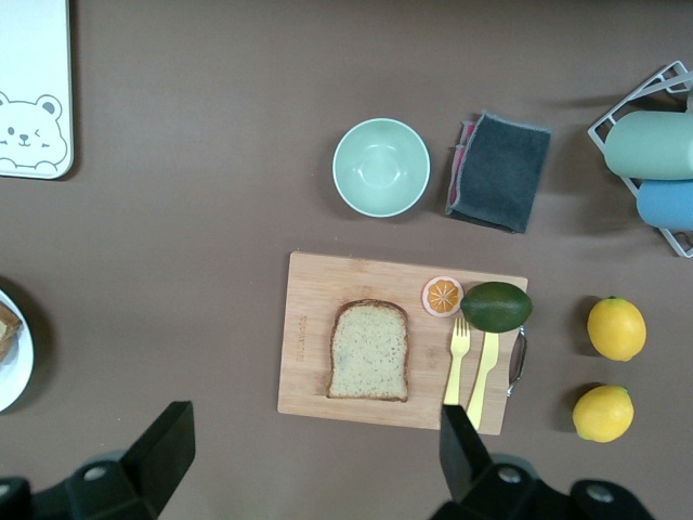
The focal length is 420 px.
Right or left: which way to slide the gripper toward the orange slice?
right
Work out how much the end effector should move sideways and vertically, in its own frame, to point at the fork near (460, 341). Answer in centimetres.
right: 16.8 cm / down: 9.8 cm
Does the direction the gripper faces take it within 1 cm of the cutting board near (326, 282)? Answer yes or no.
no
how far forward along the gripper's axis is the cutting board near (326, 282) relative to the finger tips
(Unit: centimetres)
roughly 41.7 cm
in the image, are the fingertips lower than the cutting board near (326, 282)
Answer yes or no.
yes
